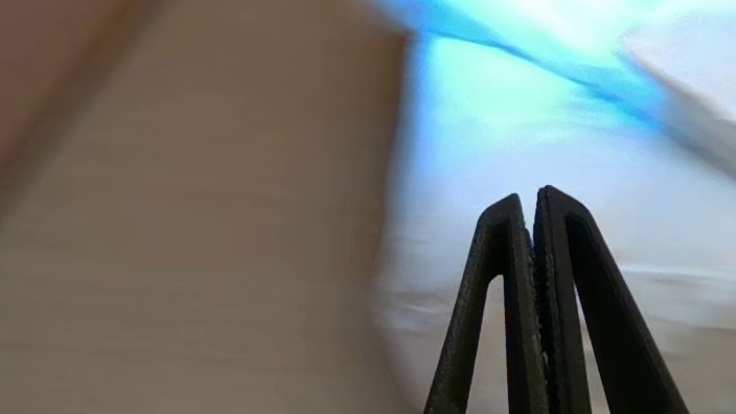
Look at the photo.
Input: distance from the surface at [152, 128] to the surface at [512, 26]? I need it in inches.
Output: approx. 38.7 inches
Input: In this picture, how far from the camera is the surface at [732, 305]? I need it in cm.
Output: approx. 51.5 centimeters
